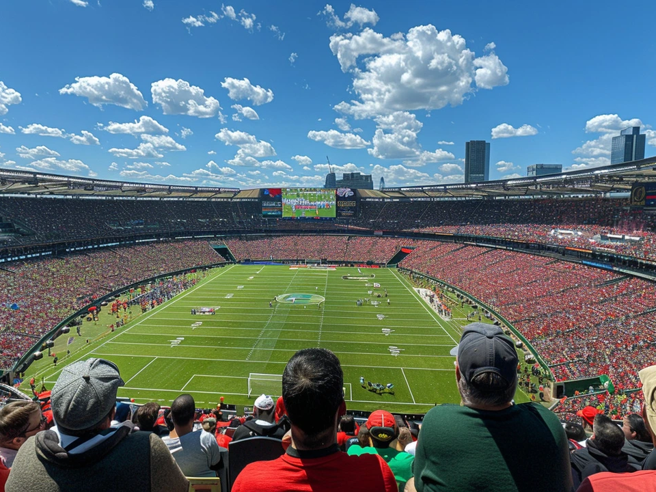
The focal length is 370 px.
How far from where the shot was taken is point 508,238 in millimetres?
50305

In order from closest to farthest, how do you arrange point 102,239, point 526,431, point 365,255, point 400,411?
point 526,431
point 400,411
point 102,239
point 365,255

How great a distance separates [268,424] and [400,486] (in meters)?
2.04

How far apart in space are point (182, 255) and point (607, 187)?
2228 inches

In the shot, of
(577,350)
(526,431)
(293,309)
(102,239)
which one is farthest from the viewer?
(102,239)

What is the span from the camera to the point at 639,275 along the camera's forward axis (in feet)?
103

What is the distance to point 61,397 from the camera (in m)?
1.90

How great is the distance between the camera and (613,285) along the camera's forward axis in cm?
3176

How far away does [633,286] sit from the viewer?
3033 cm

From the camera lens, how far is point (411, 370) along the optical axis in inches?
958

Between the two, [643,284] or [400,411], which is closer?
[400,411]

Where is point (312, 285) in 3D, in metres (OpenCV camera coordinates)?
(-2.05, 5.05, 46.67)

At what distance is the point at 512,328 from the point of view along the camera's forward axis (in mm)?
29945

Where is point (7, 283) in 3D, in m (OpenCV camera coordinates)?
(-29.70, 3.51, 32.78)

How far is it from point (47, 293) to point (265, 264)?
32.4m

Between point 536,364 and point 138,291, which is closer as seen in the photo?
point 536,364

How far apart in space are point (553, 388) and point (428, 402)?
698 cm

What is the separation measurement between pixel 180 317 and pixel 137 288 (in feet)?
41.5

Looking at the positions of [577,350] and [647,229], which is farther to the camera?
[647,229]

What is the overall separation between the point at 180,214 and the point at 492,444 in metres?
75.8

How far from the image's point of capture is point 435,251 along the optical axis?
57.8m

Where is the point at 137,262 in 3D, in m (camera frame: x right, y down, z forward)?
(-26.07, 2.20, 49.33)

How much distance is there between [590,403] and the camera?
18.1 metres
